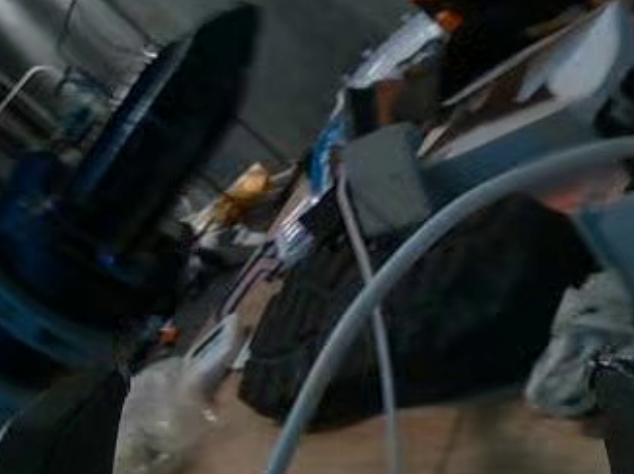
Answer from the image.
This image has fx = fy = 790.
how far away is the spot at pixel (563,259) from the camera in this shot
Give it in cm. 29.7
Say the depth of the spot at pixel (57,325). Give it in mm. 248
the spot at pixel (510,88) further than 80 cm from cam No.
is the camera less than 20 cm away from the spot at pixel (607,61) No.
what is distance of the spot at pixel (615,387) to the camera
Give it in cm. 10.1
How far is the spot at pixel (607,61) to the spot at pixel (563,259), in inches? 3.8
